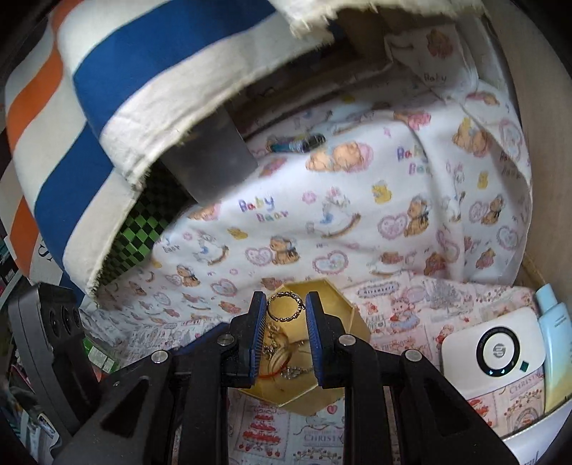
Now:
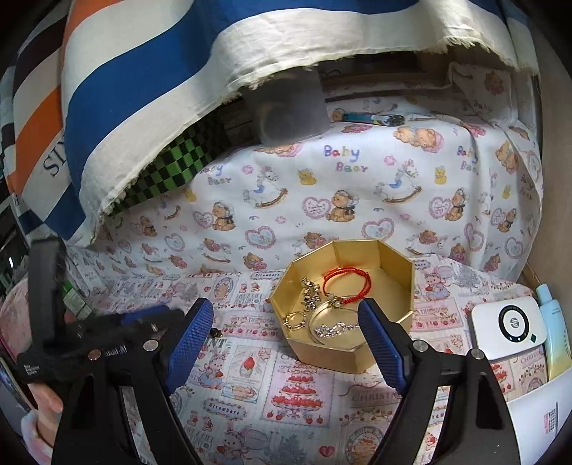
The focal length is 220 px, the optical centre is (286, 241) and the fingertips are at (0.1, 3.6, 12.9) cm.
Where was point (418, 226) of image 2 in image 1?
[374, 251]
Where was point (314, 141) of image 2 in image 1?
[230, 197]
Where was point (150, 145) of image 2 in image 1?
[102, 238]
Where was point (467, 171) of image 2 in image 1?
[419, 173]
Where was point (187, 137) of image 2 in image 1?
[136, 214]
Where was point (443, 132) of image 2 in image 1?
[369, 140]
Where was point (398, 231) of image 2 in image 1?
[354, 260]
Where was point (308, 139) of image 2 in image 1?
[228, 194]
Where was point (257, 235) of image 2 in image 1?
[220, 287]
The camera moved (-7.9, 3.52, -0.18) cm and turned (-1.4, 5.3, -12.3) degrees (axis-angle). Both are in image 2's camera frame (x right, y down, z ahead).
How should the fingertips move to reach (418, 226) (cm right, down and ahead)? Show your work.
In image 1: (374, 251)
Lens distortion: too large to triangulate
Estimated depth ≈ 20.1 cm
Right of the camera ≈ 13.9 cm
Down from the camera ≈ -1.5 cm
Offset = (right, down, depth) − fingertips = (13.9, -1.5, 20.1) − (0.1, 3.6, 12.9) = (13.8, -5.1, 7.2) cm
Between the fingers? no
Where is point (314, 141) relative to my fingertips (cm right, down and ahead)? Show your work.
In image 1: (230, 197)
Lens distortion: small
Without the rotation = (230, 197) rotated by (1.4, -5.3, 12.3) degrees = (219, 177)
Shift in x = 219 − 314 = -95 px
Pixels from centre = 219 − 286 = -67 px
Depth = (focal length × move right − pixels from centre × move ahead) ÷ shift = (220 × (-7.9) − (-67) × (-0.18)) ÷ (-95) = (-1738 − 12.06) ÷ (-95) = -1750.06 ÷ (-95) = 18.4 cm
Right of the camera ≈ 2.5 cm
Down from the camera ≈ -9.1 cm
Offset = (right, down, depth) − fingertips = (2.5, -9.1, 18.4) − (0.1, 3.6, 12.9) = (2.4, -12.7, 5.5) cm
Between the fingers? no
